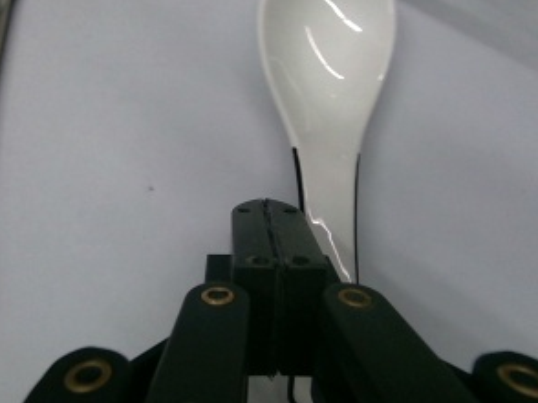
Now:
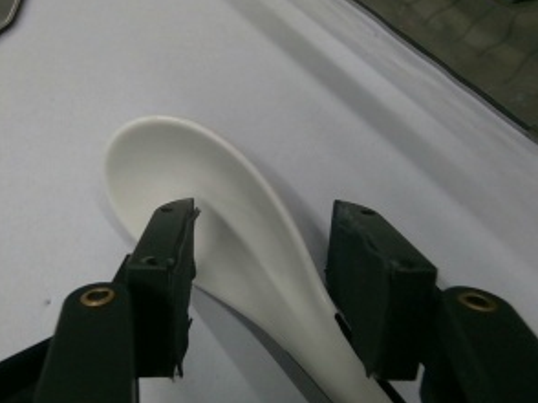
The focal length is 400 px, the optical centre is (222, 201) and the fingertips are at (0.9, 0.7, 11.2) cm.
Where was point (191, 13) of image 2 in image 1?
out of view
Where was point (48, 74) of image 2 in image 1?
[91, 1]
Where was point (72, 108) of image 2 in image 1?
[124, 27]
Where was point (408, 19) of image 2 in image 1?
out of view
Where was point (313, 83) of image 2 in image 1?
out of view
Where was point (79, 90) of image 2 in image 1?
[126, 10]
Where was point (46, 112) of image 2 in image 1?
[100, 34]
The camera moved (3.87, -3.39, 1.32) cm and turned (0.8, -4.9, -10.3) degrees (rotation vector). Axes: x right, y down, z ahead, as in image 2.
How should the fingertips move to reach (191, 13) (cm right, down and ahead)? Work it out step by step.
Match in image 1: out of view, so can't triangulate
Estimated depth ≈ 14.0 cm
Right of the camera = (x − centre x) × depth / focal length = (191 − 222) × 14.0 / 400 = -1.1 cm
Down from the camera = (y − centre y) × depth / focal length = (13 − 201) × 14.0 / 400 = -6.6 cm
From the fingertips = (right, down, depth) − fingertips = (-1.1, -6.6, 14.0) − (0.9, 0.7, 11.2) = (-2.0, -7.3, 2.8) cm
Is that point where the fingertips would close? no
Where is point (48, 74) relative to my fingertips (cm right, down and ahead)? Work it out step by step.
Match in image 1: (91, 1)
Lens distortion: small
Without the rotation = (91, 1) rotated by (-0.8, 4.9, 10.3) degrees = (164, -5)
Shift in x = 164 − 48 = 116 px
Pixels from centre = 164 − 222 = -58 px
Depth = (focal length × move right − pixels from centre × move ahead) / shift = (400 × 3.87 − (-58) × 1.32) / 116 = (1548 − (-76.56)) / 116 = 1624.56 / 116 = 14.0 cm
Right of the camera = (x − centre x) × depth / focal length = (48 − 222) × 14.0 / 400 = -6.1 cm
Down from the camera = (y − centre y) × depth / focal length = (74 − 201) × 14.0 / 400 = -4.4 cm
From the fingertips = (right, down, depth) − fingertips = (-6.1, -4.4, 14.0) − (0.9, 0.7, 11.2) = (-7.0, -5.1, 2.8) cm
Is that point where the fingertips would close? no
